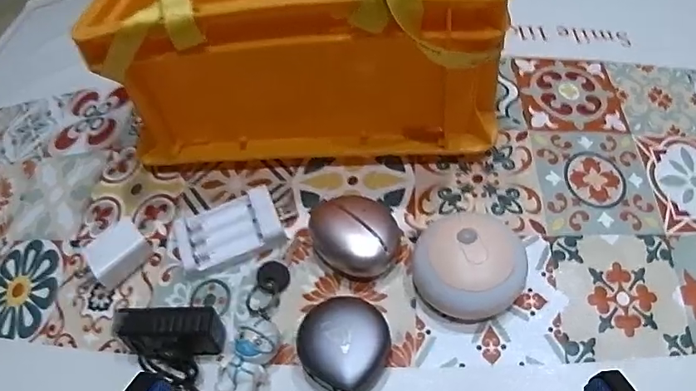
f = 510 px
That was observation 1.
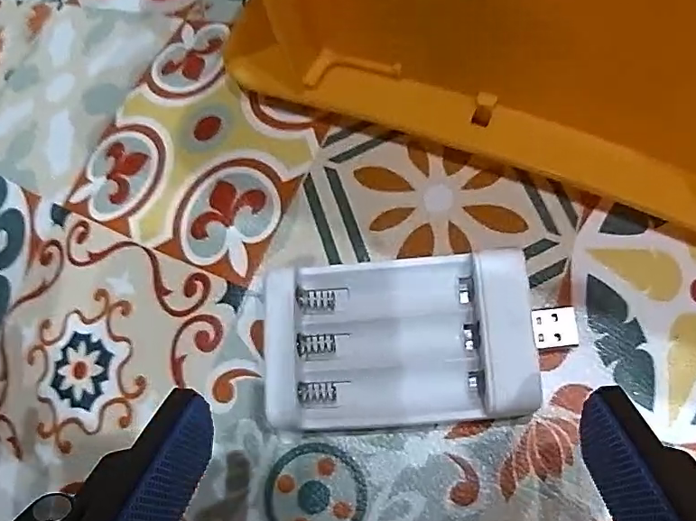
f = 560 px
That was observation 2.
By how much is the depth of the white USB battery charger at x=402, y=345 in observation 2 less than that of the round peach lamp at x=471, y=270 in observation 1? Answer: 13.9 cm
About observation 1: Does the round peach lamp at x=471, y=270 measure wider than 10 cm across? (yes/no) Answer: no
